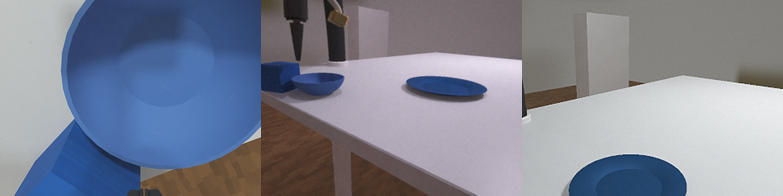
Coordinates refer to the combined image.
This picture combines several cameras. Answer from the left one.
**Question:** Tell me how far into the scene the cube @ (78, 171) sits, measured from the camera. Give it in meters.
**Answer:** Roughly 0.135 meters

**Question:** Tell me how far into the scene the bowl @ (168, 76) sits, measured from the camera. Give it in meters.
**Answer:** Roughly 0.158 meters

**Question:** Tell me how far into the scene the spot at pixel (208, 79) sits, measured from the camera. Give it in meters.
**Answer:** Roughly 0.158 meters

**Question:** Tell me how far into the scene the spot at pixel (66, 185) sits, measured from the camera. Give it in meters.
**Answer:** Roughly 0.125 meters

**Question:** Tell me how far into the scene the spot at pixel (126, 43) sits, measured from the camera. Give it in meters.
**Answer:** Roughly 0.150 meters

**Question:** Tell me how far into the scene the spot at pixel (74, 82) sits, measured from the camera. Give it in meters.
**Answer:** Roughly 0.134 meters

